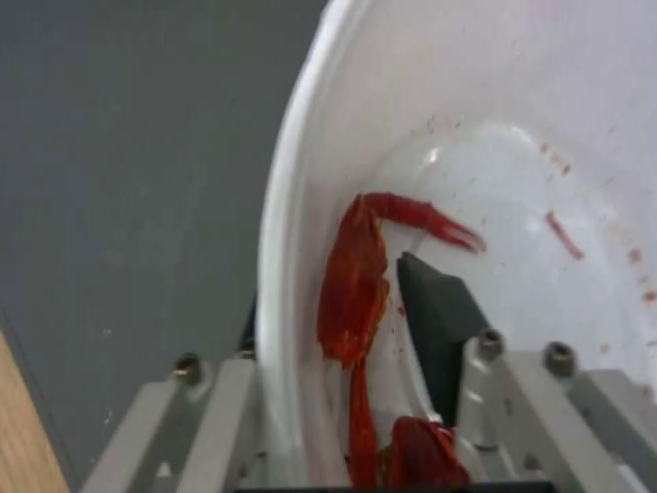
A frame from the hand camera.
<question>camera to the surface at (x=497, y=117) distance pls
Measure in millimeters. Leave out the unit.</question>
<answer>146</answer>
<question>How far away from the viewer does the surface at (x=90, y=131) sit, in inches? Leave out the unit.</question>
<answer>6.5</answer>
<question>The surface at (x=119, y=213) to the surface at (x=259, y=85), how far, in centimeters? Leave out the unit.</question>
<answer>8.7</answer>
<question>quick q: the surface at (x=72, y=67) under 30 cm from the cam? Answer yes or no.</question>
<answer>Yes</answer>
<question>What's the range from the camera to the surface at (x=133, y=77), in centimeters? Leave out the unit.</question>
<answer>17.4</answer>
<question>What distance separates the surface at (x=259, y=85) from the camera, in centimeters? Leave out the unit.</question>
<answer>18.5</answer>
